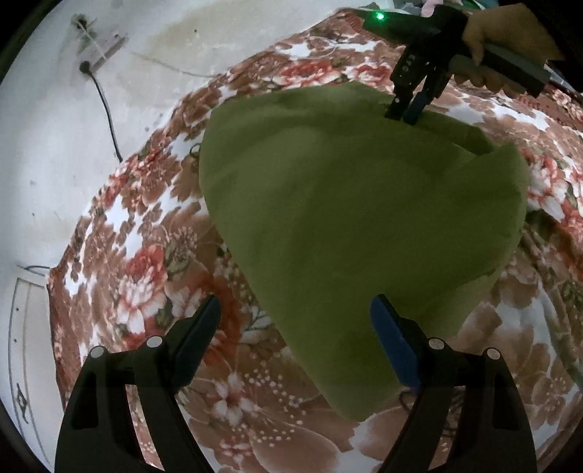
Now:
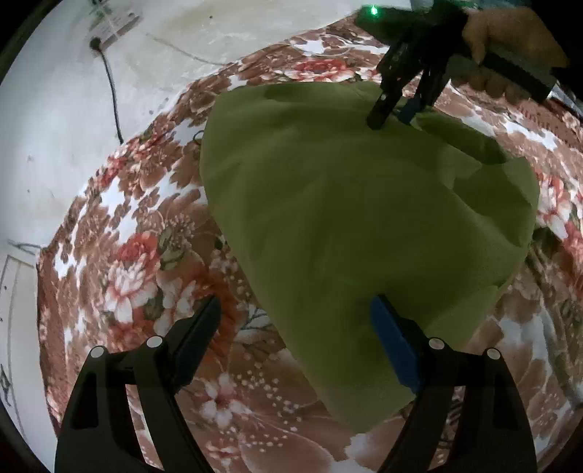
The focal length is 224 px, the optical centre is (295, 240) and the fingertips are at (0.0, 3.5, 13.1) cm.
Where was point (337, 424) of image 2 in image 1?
[339, 416]
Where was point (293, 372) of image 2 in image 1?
[295, 368]
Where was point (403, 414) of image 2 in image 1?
[403, 404]
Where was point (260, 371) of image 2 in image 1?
[265, 369]
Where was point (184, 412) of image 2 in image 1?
[198, 413]
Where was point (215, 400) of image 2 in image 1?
[226, 399]
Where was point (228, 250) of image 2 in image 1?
[230, 257]
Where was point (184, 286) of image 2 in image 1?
[191, 294]
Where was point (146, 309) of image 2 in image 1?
[157, 319]
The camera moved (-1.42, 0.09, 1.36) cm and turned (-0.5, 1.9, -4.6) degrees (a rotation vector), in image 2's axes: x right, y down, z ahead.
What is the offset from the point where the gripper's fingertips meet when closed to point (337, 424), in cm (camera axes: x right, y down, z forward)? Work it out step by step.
In image 1: (339, 416)
Lens distortion: too large to triangulate
Depth by eye ≈ 14.9 cm
Right of the camera ≈ 3.9 cm
Down from the camera ≈ 16.8 cm
From the fingertips = (right, down, depth) - fingertips = (3.9, 16.8, 14.9) - (0.0, 3.5, 13.1) = (3.9, 13.3, 1.8) cm
Between the fingers? no
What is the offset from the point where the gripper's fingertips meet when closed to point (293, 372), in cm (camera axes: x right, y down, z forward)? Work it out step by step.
In image 1: (295, 368)
Lens distortion: large, but it has little effect on this depth
With the camera's turn undone = (295, 368) rotated by (0.5, -1.9, 4.6) degrees = (277, 365)
Shift in x = 277 - 293 = -16 px
Pixels from centre = 277 - 295 = -18 px
Depth = (focal length · move right - pixels from centre · move ahead) / shift = (224 · (-1.42) - (-18) · 1.36) / (-16) = (-318.08 - (-24.48)) / (-16) = -293.6 / (-16) = 18.4 cm
Right of the camera ≈ -0.2 cm
Down from the camera ≈ 12.5 cm
From the fingertips = (right, down, depth) - fingertips = (-0.2, 12.5, 18.4) - (0.0, 3.5, 13.1) = (-0.2, 9.0, 5.3) cm
Between the fingers? no
